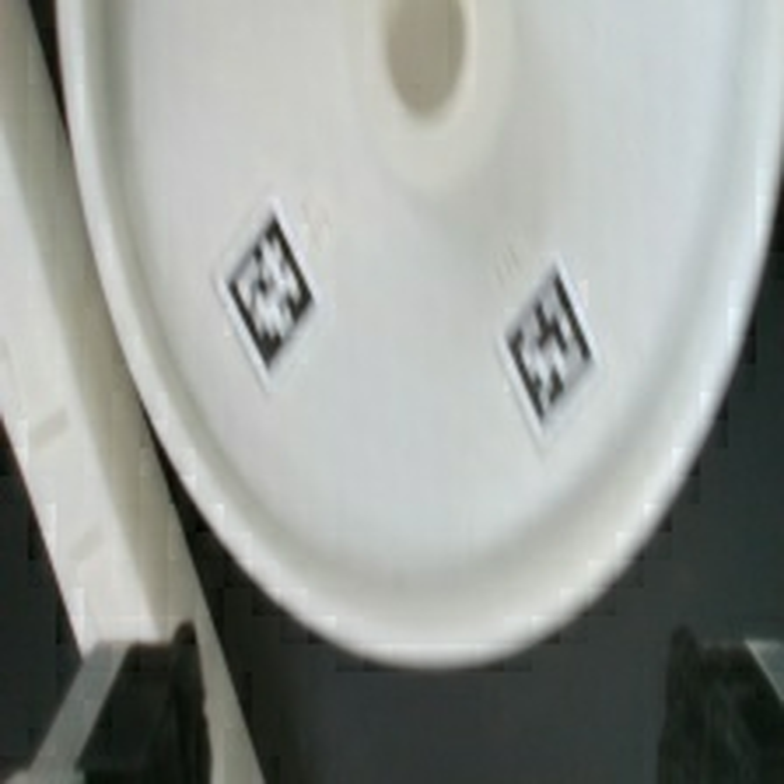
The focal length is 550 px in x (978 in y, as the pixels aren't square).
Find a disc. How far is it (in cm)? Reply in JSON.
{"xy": [435, 313], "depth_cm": 17.3}
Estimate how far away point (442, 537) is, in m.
0.18
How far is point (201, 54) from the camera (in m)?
0.16
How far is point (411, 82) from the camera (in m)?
0.16
